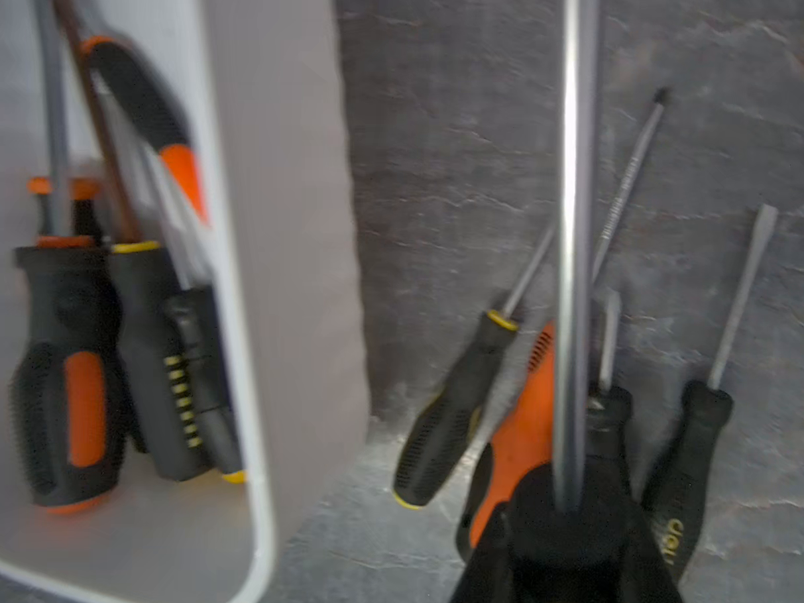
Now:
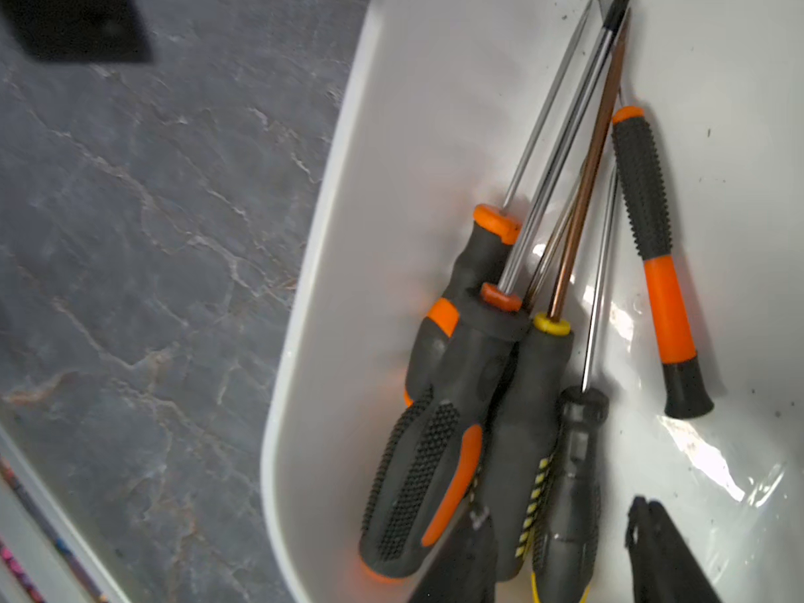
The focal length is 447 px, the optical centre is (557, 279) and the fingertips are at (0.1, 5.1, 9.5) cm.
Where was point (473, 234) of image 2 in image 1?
[38, 203]
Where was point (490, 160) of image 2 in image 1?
[33, 135]
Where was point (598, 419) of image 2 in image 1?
[195, 302]
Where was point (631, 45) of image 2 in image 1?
out of view
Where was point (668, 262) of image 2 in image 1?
[182, 150]
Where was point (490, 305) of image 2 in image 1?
[42, 249]
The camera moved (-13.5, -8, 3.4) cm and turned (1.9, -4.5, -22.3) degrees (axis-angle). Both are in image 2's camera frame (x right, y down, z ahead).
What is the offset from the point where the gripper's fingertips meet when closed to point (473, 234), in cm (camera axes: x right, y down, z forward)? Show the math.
Match in image 1: (38, 203)
Lens distortion: small
Corrected for the turn = (38, 203) rotated by (-1.9, 4.5, 22.3) degrees = (175, 55)
Parallax in x = 175 - 473 = -298 px
Pixels from centre = 175 - 557 = -382 px
Depth = (focal length * move right - pixels from centre * move ahead) / parallax = (447 * (-13.5) - (-382) * 3.4) / (-298) = (-6034.5 - (-1298.8)) / (-298) = -4735.7 / (-298) = 15.9 cm
Right of the camera = (x - centre x) * depth / focal length = (473 - 557) * 15.9 / 447 = -3.0 cm
Down from the camera = (y - centre y) * depth / focal length = (234 - 279) * 15.9 / 447 = -1.6 cm
From the fingertips = (right, down, depth) - fingertips = (-3.0, -1.6, 15.9) - (0.1, 5.1, 9.5) = (-3.1, -6.7, 6.4) cm
Would the fingertips close on that exact spot? no
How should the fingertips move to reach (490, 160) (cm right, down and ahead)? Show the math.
Match in image 1: (33, 135)
Lens distortion: small
Corrected for the turn = (33, 135) rotated by (-1.9, 4.5, 22.3) degrees = (196, -3)
Parallax in x = 196 - 490 = -294 px
Pixels from centre = 196 - 557 = -361 px
Depth = (focal length * move right - pixels from centre * move ahead) / parallax = (447 * (-13.5) - (-361) * 3.4) / (-294) = (-6034.5 - (-1227.4)) / (-294) = -4807.1 / (-294) = 16.4 cm
Right of the camera ~ -2.5 cm
Down from the camera ~ -4.0 cm
From the fingertips = (right, down, depth) - fingertips = (-2.5, -4.0, 16.4) - (0.1, 5.1, 9.5) = (-2.6, -9.1, 6.9) cm
Would the fingertips close on that exact spot? no
